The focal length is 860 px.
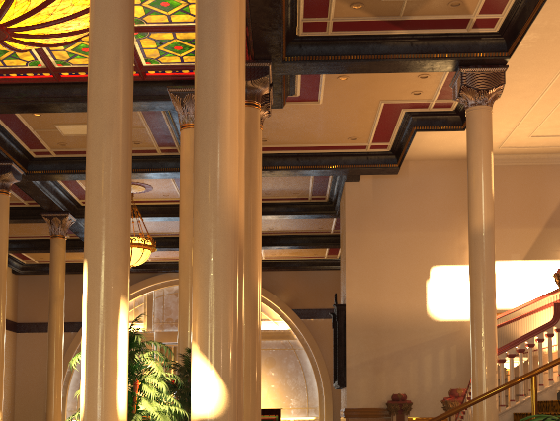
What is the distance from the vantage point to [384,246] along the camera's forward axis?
56.8 ft

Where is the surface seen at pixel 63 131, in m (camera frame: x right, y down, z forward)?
(-3.79, -1.35, 15.32)

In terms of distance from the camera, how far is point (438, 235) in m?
17.4

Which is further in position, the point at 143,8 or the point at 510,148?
the point at 510,148

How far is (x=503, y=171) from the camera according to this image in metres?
17.4

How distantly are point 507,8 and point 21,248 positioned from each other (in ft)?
55.6

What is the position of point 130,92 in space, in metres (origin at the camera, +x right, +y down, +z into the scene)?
(-1.16, -0.90, 6.82)

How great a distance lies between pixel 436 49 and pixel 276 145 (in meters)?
5.02

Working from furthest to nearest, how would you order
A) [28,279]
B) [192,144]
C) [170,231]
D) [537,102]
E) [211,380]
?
[28,279] > [170,231] > [537,102] > [192,144] > [211,380]

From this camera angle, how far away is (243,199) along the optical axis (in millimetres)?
7477

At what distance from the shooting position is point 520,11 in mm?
10978

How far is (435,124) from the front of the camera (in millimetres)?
14625

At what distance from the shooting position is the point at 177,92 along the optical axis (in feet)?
41.1

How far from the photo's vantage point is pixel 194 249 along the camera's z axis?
6.50m

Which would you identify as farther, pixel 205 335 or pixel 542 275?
pixel 542 275

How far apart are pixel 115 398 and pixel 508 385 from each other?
4.68 meters

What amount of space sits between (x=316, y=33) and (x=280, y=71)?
0.77 meters

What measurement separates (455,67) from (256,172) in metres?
3.06

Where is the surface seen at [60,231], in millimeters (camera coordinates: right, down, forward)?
(-5039, 503, 19897)

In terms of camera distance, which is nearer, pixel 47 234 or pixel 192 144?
pixel 192 144

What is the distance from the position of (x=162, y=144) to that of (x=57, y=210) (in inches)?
187

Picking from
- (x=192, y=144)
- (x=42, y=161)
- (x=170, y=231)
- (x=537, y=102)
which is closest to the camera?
(x=192, y=144)

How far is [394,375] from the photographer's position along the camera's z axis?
16.7m
